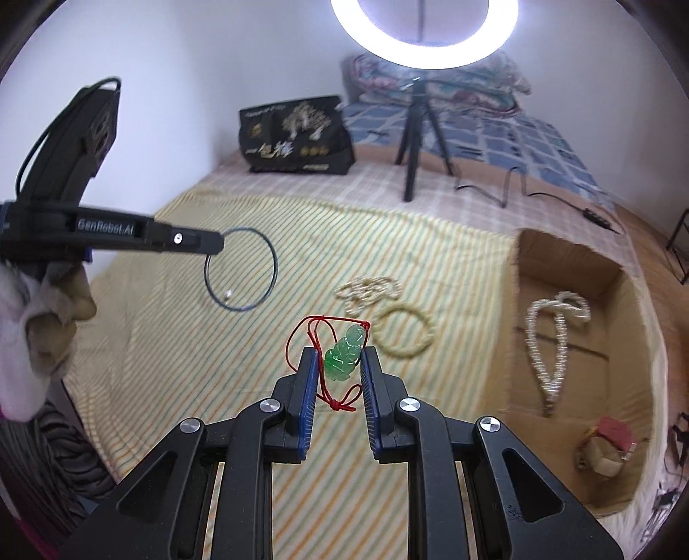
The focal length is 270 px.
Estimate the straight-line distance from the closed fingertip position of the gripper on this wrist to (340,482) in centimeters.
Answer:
11.6

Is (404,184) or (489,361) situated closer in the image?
(489,361)

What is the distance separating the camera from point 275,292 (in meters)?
0.29

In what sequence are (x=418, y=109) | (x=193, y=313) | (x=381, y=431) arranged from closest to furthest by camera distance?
(x=381, y=431) → (x=193, y=313) → (x=418, y=109)

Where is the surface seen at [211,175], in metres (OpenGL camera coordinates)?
(-0.310, 0.269, -0.553)

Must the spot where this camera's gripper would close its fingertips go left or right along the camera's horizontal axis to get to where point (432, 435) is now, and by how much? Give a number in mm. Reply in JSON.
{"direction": "right", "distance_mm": 25}

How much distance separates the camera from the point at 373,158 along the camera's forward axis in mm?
497

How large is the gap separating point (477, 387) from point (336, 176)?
41.1cm

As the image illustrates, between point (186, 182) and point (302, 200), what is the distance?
1.126ft

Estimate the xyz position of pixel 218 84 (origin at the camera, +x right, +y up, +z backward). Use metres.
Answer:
(-0.302, 0.507, -0.469)

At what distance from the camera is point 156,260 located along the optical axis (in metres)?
0.36

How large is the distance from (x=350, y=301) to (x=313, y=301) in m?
0.04

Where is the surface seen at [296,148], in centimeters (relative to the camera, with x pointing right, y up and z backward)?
(-8.1, 26.2, -45.1)

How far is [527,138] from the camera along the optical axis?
0.66m

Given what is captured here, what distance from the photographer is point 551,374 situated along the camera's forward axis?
0.18 m

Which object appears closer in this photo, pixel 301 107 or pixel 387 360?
pixel 387 360

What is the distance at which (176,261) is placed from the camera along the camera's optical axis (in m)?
0.35

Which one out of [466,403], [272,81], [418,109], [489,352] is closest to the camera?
[466,403]

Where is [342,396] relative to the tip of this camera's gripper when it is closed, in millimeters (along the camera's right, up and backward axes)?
(2, -54, -78)

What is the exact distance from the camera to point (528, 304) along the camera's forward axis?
228mm

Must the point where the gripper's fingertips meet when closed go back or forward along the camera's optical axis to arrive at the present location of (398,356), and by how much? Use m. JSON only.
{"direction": "forward", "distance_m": 0.095}

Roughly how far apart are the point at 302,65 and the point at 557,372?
1041 millimetres

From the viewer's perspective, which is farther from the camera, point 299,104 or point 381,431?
point 299,104

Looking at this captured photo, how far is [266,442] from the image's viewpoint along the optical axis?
0.07m

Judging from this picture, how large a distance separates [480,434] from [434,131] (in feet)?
1.46

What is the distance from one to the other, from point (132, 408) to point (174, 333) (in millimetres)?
109

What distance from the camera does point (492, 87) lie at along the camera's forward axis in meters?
0.67
